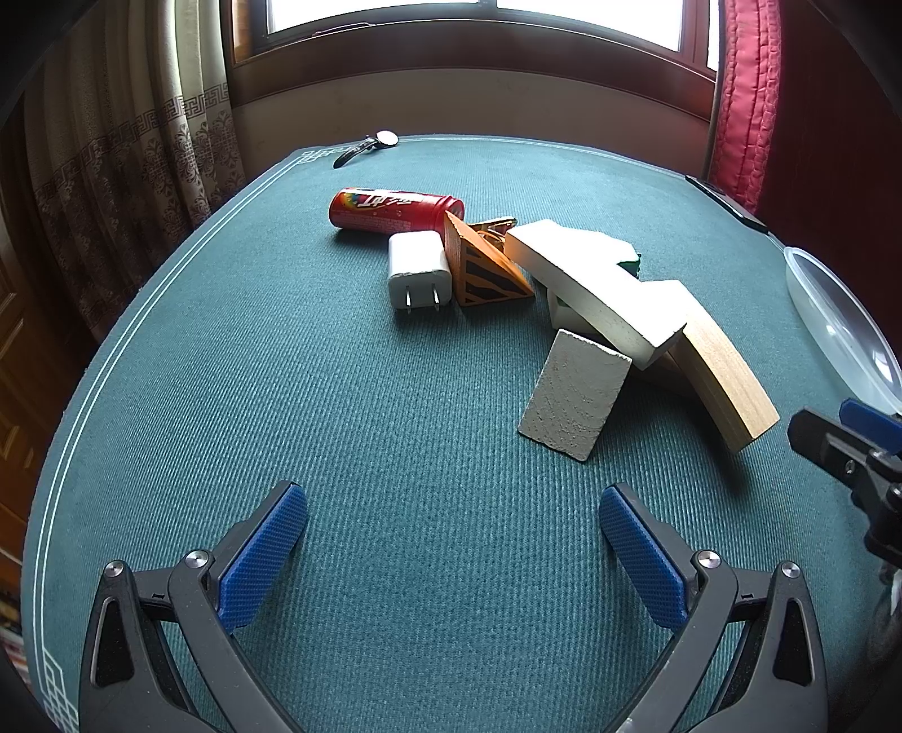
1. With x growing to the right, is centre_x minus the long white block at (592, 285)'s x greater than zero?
no
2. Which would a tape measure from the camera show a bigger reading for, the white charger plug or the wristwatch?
the wristwatch
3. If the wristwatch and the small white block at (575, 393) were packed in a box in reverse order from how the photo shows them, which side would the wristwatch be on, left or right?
right
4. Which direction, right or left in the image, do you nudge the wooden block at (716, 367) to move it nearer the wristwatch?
left
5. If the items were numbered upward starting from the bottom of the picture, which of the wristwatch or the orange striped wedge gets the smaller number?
the orange striped wedge
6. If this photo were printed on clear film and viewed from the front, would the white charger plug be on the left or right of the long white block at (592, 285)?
left
